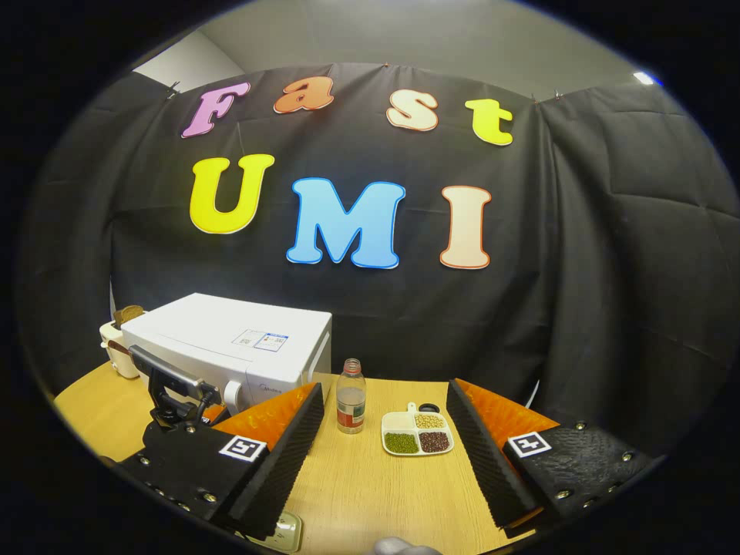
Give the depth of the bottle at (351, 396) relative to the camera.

roughly 42.5 centimeters

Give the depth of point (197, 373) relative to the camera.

roughly 30.1 centimeters

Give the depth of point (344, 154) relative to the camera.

roughly 69.3 centimeters

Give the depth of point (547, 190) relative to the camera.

roughly 65.9 centimeters

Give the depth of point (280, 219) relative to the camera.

roughly 71.1 centimeters

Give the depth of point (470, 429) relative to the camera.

roughly 9.1 centimeters

